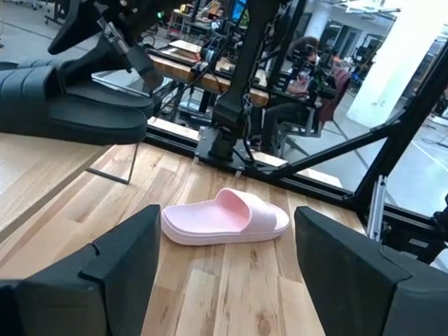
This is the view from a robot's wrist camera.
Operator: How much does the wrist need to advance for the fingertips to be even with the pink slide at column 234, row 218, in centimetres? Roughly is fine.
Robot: Approx. 38 centimetres.
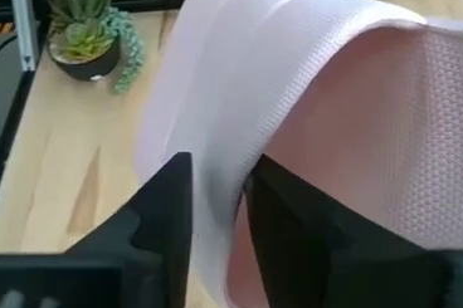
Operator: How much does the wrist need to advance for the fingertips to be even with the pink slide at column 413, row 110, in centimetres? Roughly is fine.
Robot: Approx. 3 centimetres.
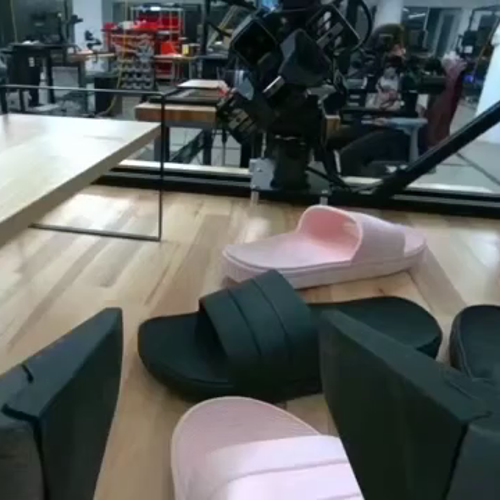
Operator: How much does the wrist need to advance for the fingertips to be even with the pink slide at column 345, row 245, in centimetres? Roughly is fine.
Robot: Approx. 37 centimetres.
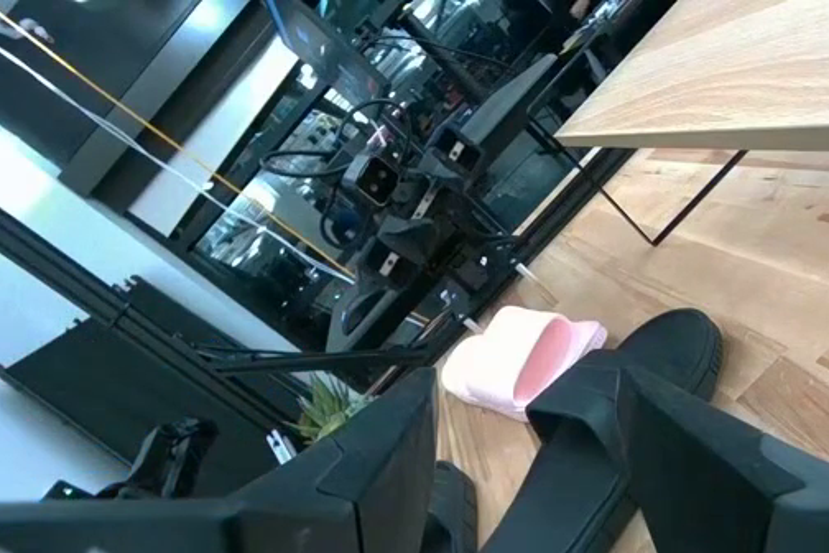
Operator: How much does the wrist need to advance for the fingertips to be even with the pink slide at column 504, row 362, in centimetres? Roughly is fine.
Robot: Approx. 33 centimetres.
